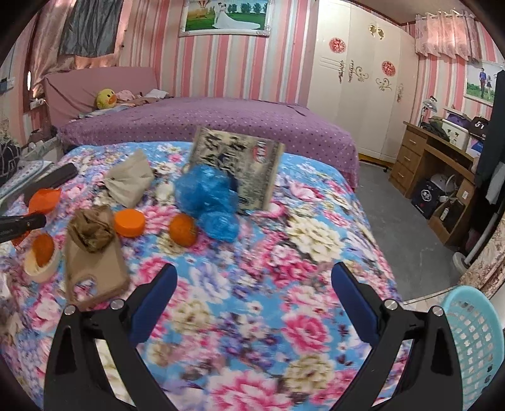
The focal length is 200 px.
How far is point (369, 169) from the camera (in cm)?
204.6
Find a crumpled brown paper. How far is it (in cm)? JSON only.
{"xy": [91, 226], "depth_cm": 14.6}
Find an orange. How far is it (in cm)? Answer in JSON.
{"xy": [182, 229], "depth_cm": 18.6}
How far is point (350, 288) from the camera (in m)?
0.083
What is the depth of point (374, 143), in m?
2.129
